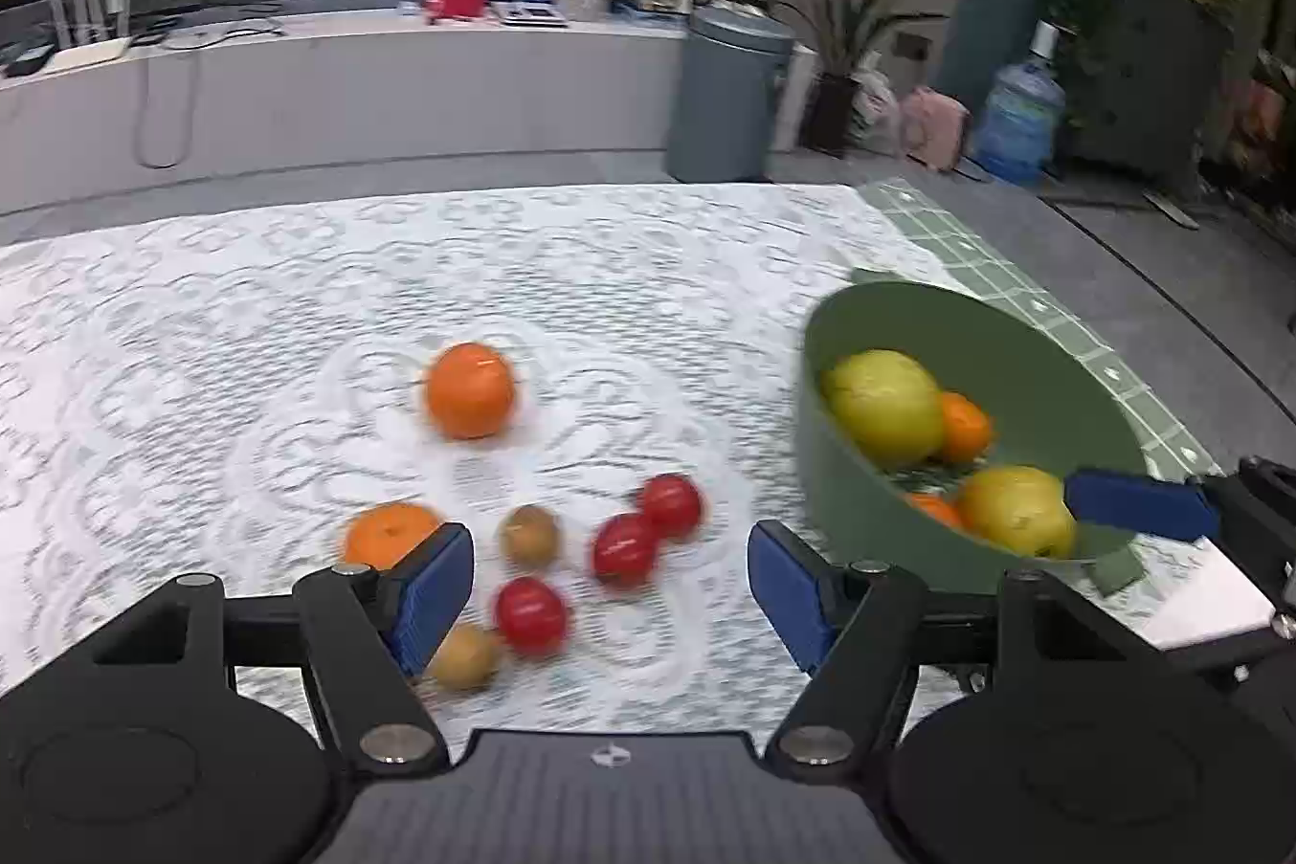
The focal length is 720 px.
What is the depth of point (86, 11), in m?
1.157
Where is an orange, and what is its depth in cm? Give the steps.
Pixel: (470, 386)
Edges: (470, 343), (470, 438)
Apparent size = 438 - 343 = 95 px
Physical size ≈ 4.6 cm
Distance = focal length × physical size / apparent size = 720 × 4.6 / 95 = 34.9 cm
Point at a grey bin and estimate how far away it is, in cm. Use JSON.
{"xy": [736, 61], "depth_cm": 142.8}
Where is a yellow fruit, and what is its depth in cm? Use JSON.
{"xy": [884, 398], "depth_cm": 33.3}
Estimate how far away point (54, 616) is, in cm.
22.6
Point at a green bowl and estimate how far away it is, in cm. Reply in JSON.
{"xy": [1055, 415], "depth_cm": 35.1}
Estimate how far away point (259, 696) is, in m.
0.223
